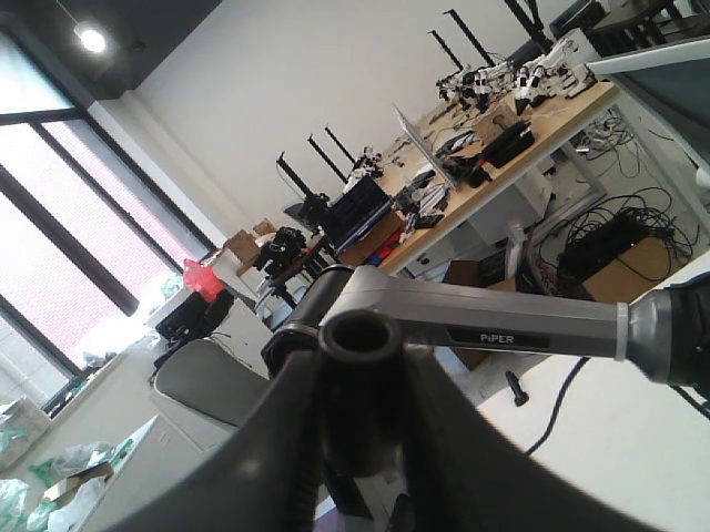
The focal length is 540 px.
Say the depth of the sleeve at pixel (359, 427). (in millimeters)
109 millimeters
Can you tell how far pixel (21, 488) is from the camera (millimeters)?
2074 millimeters
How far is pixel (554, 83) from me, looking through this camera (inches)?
79.6 inches
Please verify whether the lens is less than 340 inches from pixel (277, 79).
yes
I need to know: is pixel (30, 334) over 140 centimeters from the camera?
yes
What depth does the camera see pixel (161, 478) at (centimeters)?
212.5 centimeters
